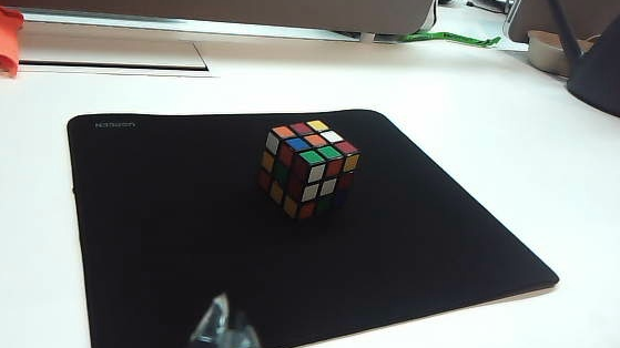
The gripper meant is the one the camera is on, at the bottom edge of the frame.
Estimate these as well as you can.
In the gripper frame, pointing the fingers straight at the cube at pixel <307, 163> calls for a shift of 32 millimetres right and 131 millimetres down.
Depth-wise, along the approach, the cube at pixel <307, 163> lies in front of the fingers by 264 millimetres.
